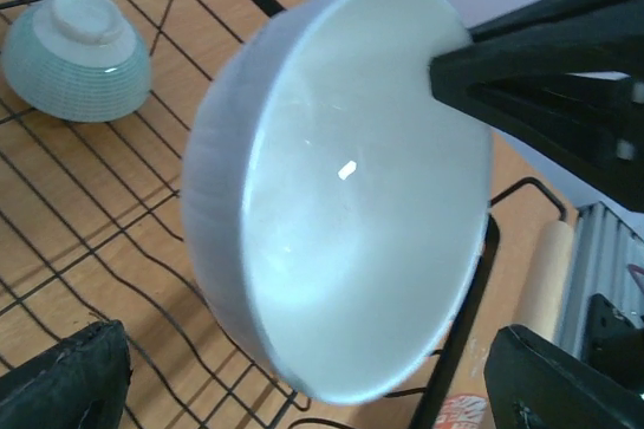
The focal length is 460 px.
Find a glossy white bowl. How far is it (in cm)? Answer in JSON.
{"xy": [334, 189], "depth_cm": 18.8}
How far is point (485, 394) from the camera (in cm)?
43.2
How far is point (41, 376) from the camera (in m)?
0.068
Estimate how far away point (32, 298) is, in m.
0.299
